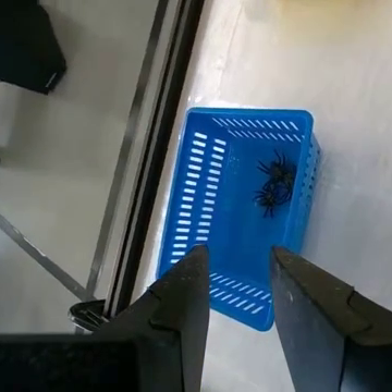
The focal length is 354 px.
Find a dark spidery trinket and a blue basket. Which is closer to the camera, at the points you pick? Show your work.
Dark spidery trinket: pixel (273, 183), depth ≈ 30.0 cm
Blue basket: pixel (216, 218), depth ≈ 33.2 cm
Depths: 30.0 < 33.2
Closer to the camera: dark spidery trinket
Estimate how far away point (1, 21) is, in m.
2.038
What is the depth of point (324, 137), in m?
0.283
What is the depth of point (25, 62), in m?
2.068
